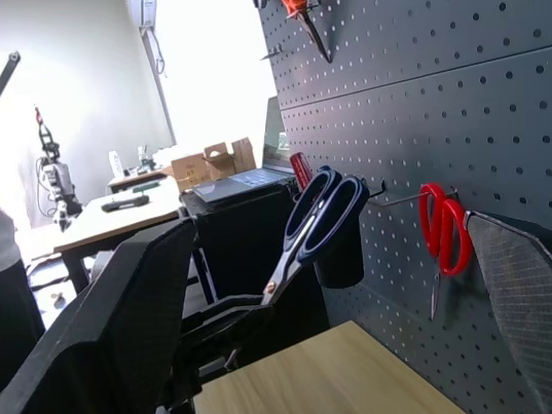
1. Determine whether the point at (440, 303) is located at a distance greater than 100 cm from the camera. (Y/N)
N.
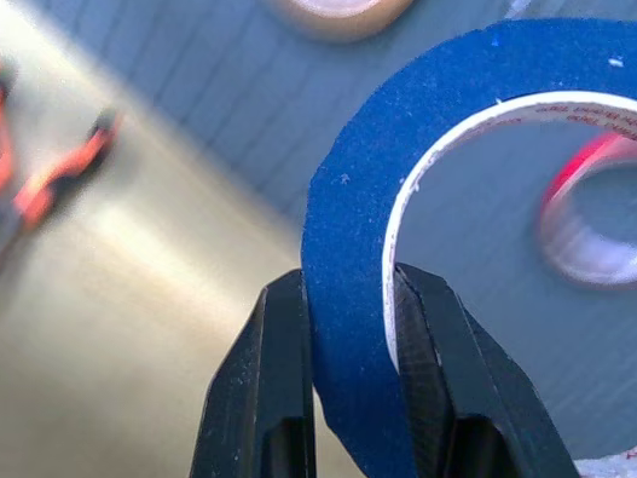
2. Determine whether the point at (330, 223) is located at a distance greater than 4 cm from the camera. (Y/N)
Y.
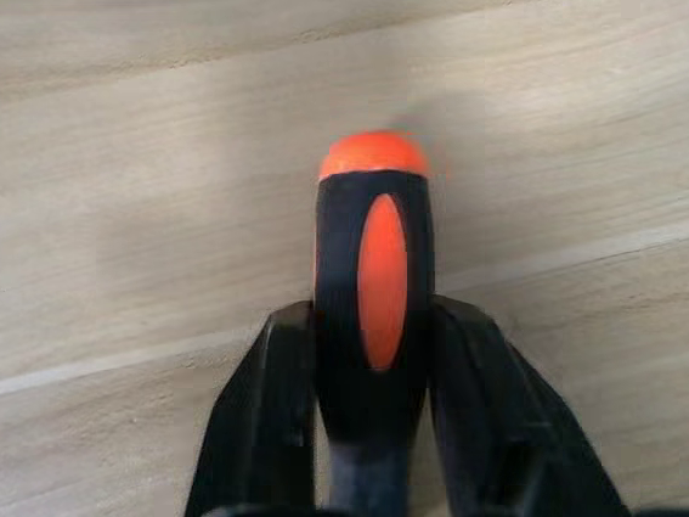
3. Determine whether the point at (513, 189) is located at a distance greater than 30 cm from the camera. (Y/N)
N.
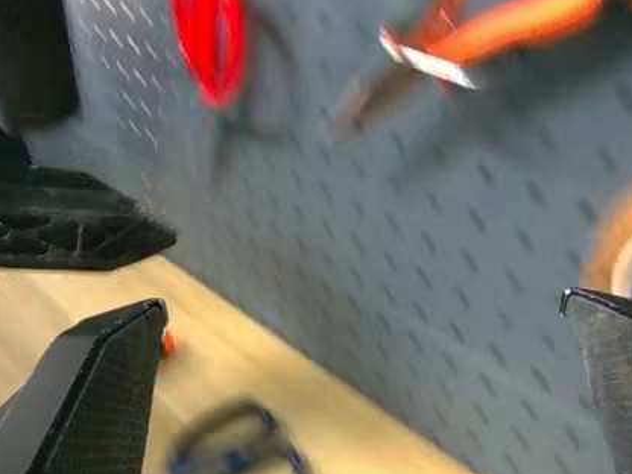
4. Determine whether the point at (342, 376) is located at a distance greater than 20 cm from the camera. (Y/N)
Y.
